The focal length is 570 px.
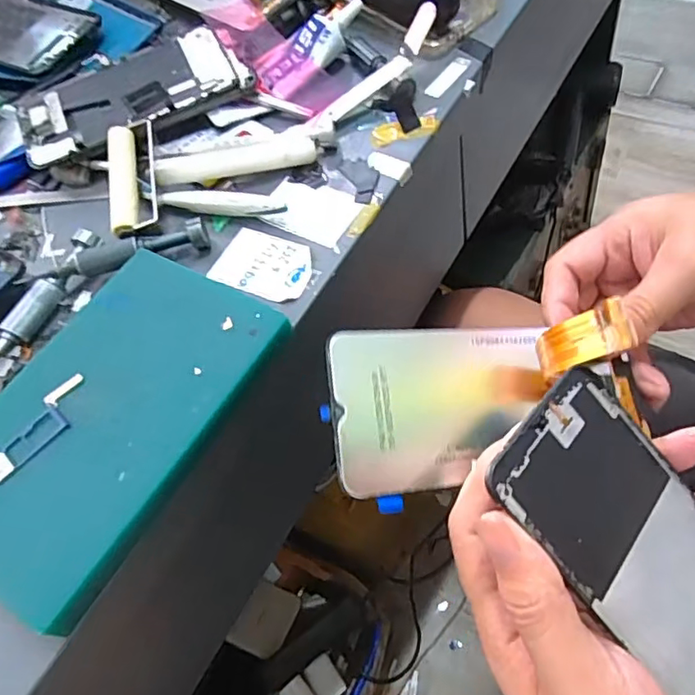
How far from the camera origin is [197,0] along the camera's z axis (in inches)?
18.23

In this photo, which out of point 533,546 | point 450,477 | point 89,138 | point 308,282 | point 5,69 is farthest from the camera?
point 5,69

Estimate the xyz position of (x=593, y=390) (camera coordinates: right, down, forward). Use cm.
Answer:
(10.3, 1.8, 22.9)

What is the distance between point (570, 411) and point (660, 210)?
137mm

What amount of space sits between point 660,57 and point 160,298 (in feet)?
5.257

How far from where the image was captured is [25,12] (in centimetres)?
48.8

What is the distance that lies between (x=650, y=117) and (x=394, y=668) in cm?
130.5

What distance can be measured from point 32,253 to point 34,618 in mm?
228

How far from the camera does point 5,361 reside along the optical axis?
334 millimetres

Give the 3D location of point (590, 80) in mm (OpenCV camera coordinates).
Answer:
(382, -420, 847)

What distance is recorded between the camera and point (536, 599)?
0.192m

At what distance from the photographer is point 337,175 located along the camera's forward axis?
1.188 ft

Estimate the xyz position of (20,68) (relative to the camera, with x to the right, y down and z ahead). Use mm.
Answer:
(-247, -214, 456)

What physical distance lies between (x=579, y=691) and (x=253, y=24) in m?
0.451

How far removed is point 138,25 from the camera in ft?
1.527

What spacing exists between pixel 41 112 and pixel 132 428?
257 mm

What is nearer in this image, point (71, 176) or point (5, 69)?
point (71, 176)

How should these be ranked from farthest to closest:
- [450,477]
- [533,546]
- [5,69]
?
[5,69] → [450,477] → [533,546]

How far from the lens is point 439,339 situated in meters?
0.268

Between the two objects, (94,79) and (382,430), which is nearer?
(382,430)

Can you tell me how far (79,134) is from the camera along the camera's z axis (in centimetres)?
38.8

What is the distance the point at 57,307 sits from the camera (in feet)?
1.128
